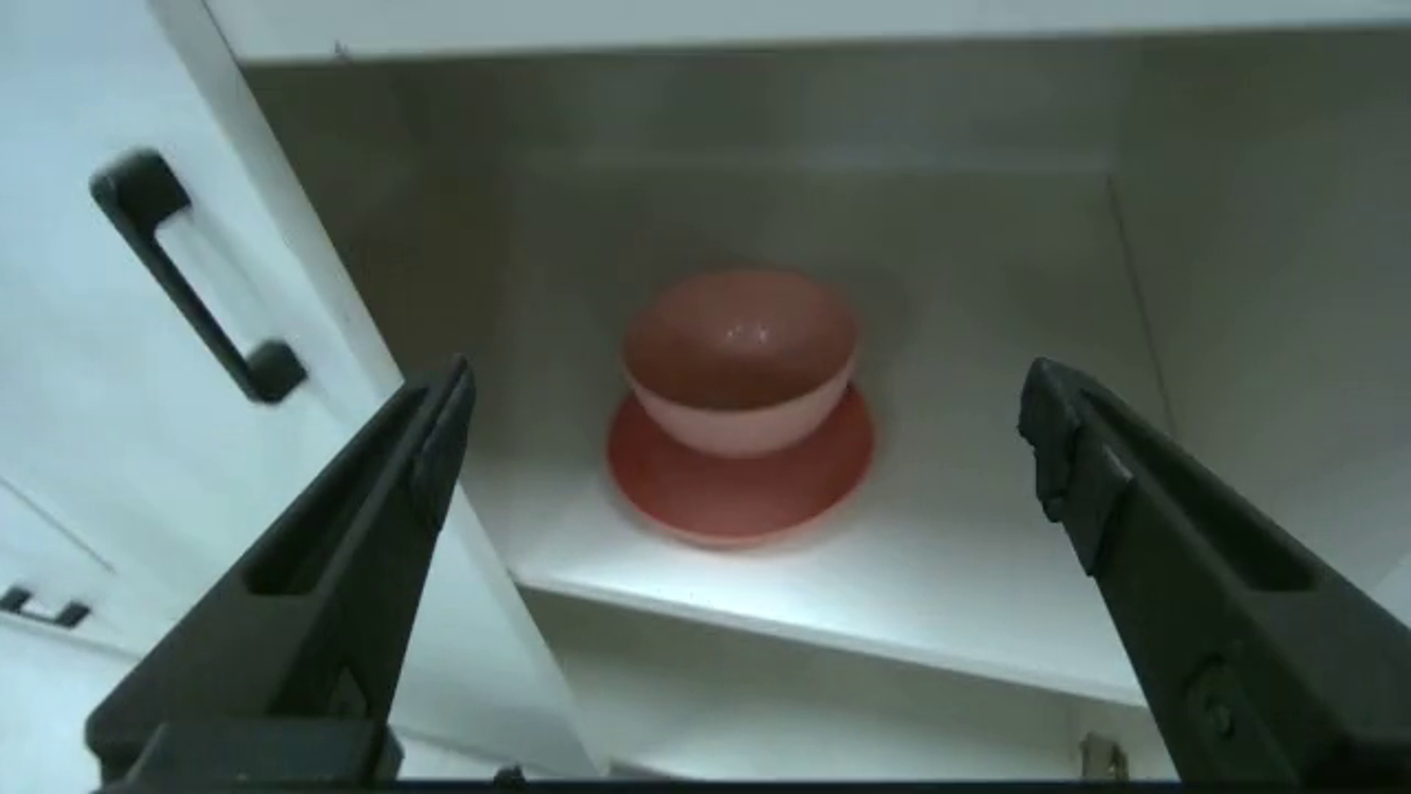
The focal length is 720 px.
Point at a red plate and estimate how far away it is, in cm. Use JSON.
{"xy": [746, 477], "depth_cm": 41.5}
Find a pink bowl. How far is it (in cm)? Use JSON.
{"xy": [741, 351], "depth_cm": 47.9}
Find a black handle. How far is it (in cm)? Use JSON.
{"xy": [153, 197], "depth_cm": 23.1}
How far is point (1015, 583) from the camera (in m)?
0.36
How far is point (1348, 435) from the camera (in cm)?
25.6
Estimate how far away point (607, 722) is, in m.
0.63
